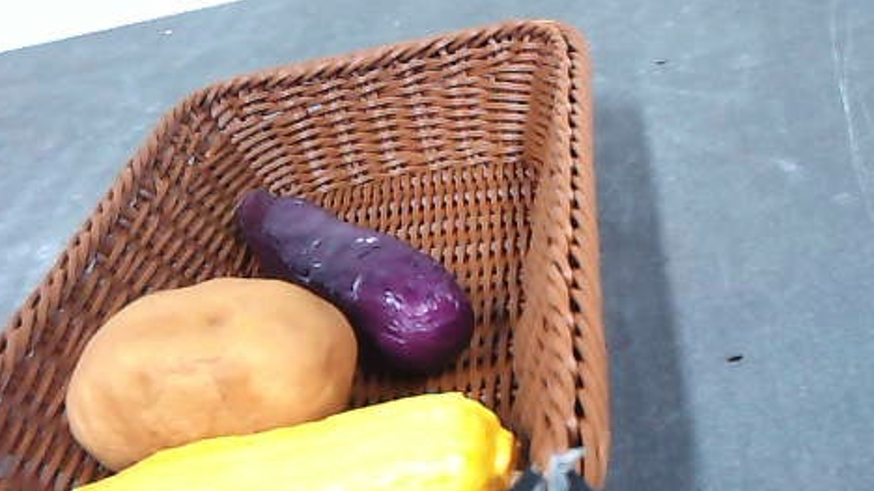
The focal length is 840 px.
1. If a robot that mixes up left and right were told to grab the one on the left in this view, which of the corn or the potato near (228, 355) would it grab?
The corn.
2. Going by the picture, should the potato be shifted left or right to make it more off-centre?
Left.
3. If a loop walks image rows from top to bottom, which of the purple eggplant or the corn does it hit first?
The purple eggplant.
